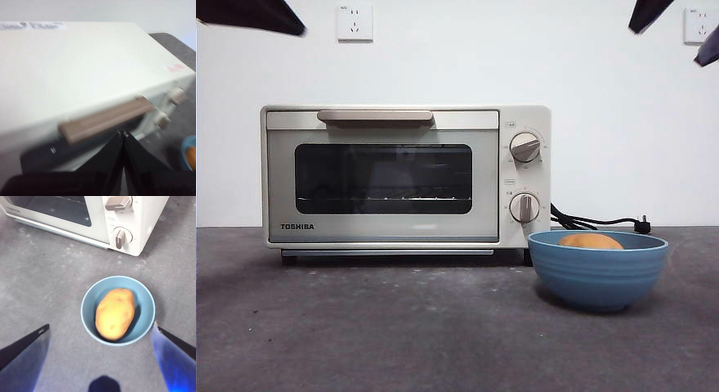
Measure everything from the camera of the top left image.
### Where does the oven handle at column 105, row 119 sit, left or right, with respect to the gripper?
Left.

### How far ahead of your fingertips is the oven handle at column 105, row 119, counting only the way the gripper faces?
10.8 centimeters.

